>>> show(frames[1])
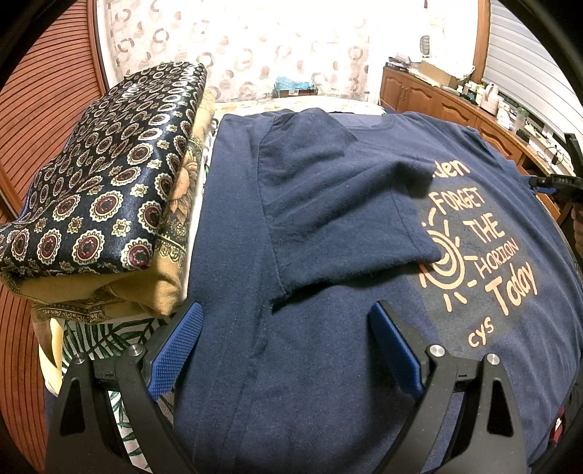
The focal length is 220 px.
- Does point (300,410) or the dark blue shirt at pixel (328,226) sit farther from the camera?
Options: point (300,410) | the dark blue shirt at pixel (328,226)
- the dark blue shirt at pixel (328,226)
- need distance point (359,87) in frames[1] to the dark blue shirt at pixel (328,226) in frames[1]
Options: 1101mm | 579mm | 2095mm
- 2095mm
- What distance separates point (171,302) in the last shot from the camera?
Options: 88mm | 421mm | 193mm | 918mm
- 88mm
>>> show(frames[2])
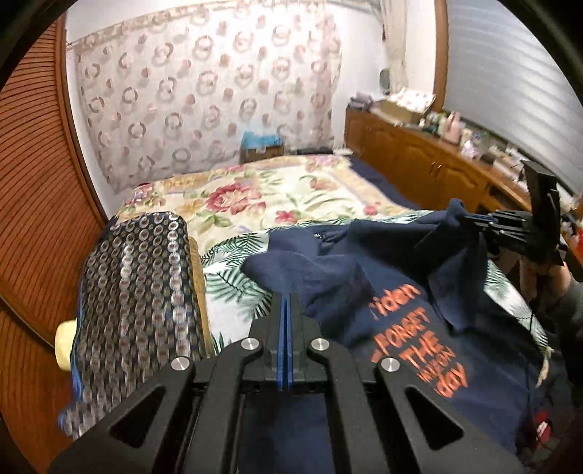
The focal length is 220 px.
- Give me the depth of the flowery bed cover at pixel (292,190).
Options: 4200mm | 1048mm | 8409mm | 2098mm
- 1048mm
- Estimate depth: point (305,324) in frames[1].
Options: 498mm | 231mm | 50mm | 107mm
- 107mm
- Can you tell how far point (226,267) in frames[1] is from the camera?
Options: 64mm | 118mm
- 118mm
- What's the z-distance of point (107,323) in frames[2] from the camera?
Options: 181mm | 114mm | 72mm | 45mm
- 181mm
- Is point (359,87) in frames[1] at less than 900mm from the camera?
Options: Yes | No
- No
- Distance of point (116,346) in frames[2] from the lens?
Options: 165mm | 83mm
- 165mm
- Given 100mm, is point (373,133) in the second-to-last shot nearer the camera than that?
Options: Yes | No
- No
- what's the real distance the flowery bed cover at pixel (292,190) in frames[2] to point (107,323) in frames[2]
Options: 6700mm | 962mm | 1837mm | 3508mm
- 962mm
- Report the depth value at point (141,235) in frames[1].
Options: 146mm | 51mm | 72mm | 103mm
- 72mm
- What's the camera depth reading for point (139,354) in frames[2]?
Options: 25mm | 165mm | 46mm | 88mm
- 165mm
